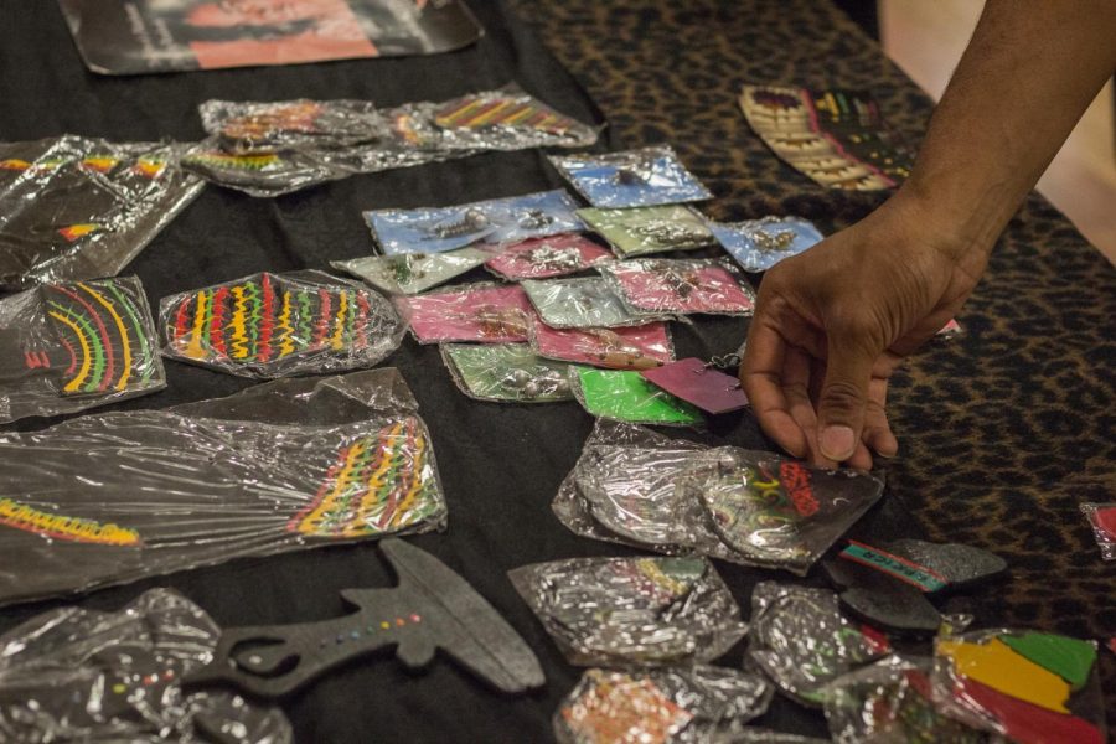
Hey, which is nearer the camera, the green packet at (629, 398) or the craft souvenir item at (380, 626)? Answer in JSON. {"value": "craft souvenir item"}
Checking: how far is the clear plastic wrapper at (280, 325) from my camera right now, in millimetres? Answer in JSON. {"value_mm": 1097}
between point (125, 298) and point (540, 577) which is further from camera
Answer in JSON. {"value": "point (125, 298)"}
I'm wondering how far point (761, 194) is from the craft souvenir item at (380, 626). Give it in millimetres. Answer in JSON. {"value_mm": 499}
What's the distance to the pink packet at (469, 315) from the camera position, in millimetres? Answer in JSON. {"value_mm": 1127}
